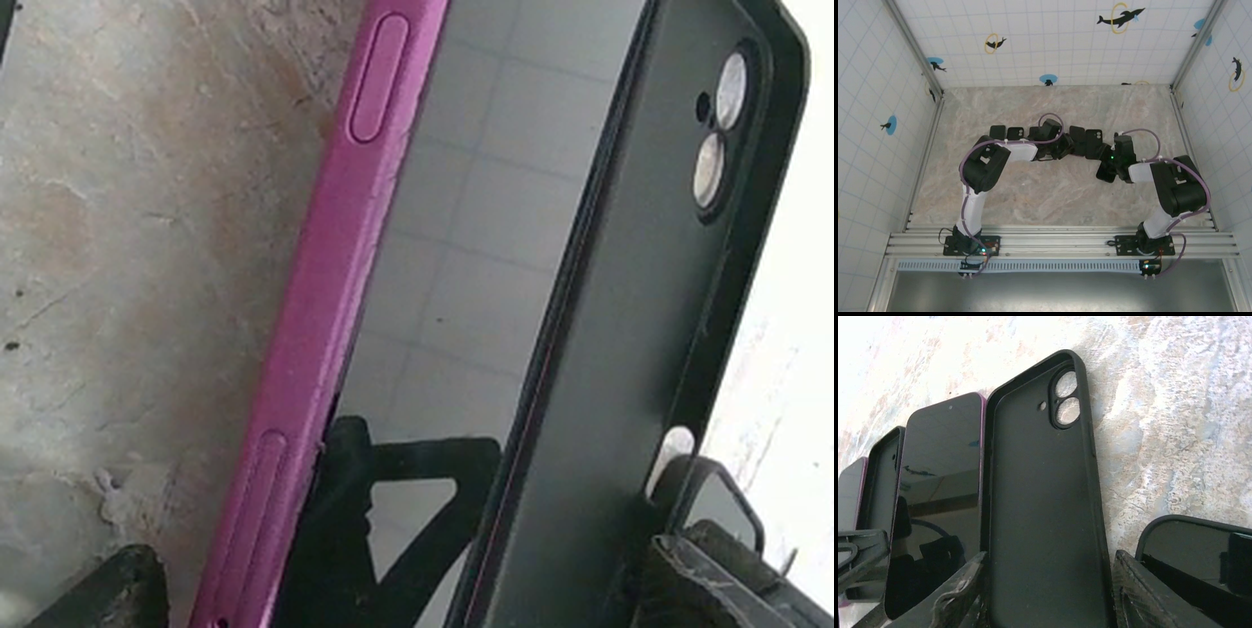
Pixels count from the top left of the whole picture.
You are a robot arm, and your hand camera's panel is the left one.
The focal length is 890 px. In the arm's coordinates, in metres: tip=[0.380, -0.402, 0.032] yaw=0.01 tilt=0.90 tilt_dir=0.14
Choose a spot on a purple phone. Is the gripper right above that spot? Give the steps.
Purple phone: pixel (348, 190)
Going straight down, the gripper lands at: (260, 513)
Gap right in the picture ≈ -0.004 m
Gap up in the picture ≈ 0.045 m
Picture right, in the arm's axes = (cos(yaw), sin(yaw)) = (cos(0.01), sin(0.01)) = (1.000, 0.010)
Picture up, in the arm's axes = (-sin(yaw), cos(yaw)) = (-0.010, 1.000)
Move = gap right × picture right + gap up × picture up = -0.004 × (1.000, 0.010) + 0.045 × (-0.010, 1.000) = (-0.004, 0.045) m
Goal = tip + move = (0.380, -0.402) + (-0.004, 0.045) = (0.376, -0.357) m
Distance to move = √((-0.004)² + 0.045²) = 0.045 m
Lined up (within 0.02 m)? 0.045 ≥ 0.02, so no
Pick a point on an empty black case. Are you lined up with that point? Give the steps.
Empty black case: pixel (641, 303)
Going straight down, the gripper lands at: (260, 513)
Gap right in the picture ≈ 0.101 m
Gap up in the picture ≈ -0.004 m
Picture right, in the arm's axes = (cos(yaw), sin(yaw)) = (cos(0.01), sin(0.01)) = (1.000, 0.010)
Picture up, in the arm's axes = (-sin(yaw), cos(yaw)) = (-0.010, 1.000)
Move = gap right × picture right + gap up × picture up = 0.101 × (1.000, 0.010) + (-0.004) × (-0.010, 1.000) = (0.101, -0.003) m
Goal = tip + move = (0.380, -0.402) + (0.101, -0.003) = (0.481, -0.405) m
Distance to move = √(0.101² + (-0.003)²) = 0.101 m
Lined up (within 0.02 m)? 0.101 ≥ 0.02, so no
